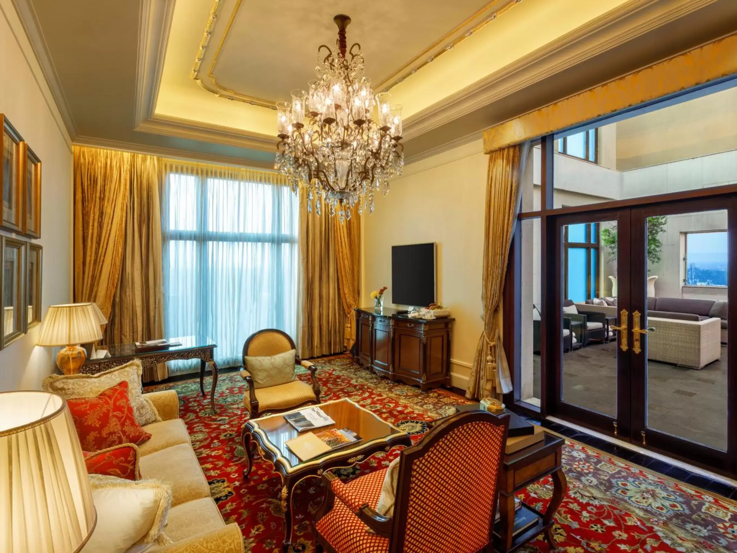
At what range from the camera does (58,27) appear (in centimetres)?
255

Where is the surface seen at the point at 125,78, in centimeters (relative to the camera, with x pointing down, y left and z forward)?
(-163, 199, 324)

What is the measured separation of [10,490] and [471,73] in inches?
172

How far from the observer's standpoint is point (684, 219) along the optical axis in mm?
2996

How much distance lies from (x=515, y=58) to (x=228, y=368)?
5326 millimetres

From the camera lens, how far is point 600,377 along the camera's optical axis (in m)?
3.70

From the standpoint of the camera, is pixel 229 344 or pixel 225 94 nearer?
pixel 225 94

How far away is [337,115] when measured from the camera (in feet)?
10.2

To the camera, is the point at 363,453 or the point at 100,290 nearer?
the point at 363,453

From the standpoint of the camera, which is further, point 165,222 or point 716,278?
point 165,222

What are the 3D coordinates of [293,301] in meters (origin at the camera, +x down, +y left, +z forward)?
(0.41, 1.21, 6.29)

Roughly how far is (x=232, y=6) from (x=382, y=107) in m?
1.35

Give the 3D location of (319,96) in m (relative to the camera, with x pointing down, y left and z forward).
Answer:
(-1.44, 0.39, 3.11)

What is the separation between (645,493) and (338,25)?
13.7ft

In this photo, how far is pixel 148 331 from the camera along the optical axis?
5241 mm

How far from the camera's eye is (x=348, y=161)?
3234 mm

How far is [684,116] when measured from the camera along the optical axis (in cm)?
310

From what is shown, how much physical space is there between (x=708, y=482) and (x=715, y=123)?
2.67 metres

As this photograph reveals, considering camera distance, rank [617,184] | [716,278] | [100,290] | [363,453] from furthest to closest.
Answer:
[100,290]
[617,184]
[716,278]
[363,453]

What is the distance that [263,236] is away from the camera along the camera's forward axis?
6046mm

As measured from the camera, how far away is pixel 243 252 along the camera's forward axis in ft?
19.3

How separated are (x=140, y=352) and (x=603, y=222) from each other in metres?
4.75

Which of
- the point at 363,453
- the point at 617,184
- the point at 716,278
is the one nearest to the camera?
the point at 363,453
